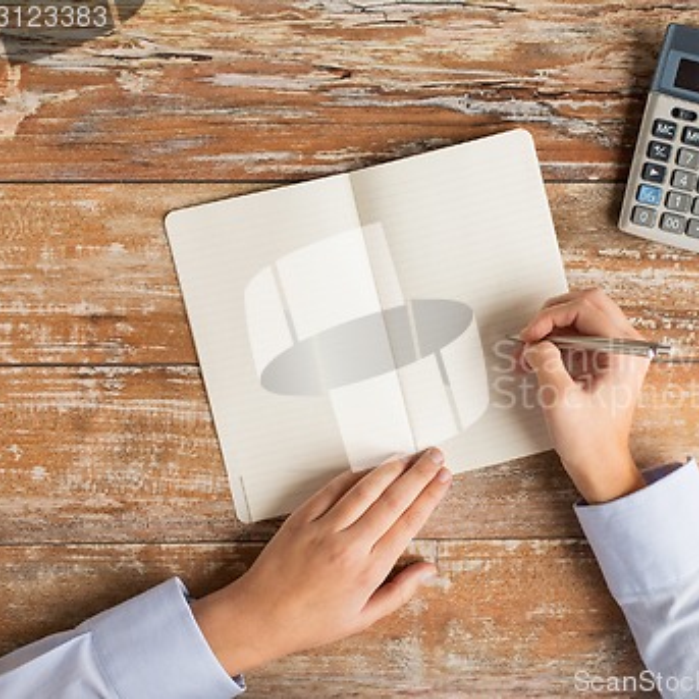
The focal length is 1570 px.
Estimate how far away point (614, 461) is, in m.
1.051
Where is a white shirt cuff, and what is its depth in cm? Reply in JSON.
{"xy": [655, 532], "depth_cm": 104.6}
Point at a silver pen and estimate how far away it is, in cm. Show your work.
Location: (608, 345)
Edge pixels: (508, 335), (671, 351)
Span in pixels = √((671 - 508)² + (351 - 335)²) = 164 px
True span ≈ 10.6 cm
Depth = focal length × true span / span in pixels = 1570 × 10.6 / 164 = 101.5 cm
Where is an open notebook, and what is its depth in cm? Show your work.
Location: (371, 314)
Edge pixels: (212, 404), (547, 217)
Span in pixels = √((547 - 212)² + (404 - 217)²) = 384 px
True span ≈ 26.1 cm
Depth = focal length × true span / span in pixels = 1570 × 26.1 / 384 = 106.7 cm
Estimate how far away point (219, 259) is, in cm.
106.3
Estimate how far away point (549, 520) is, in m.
1.084
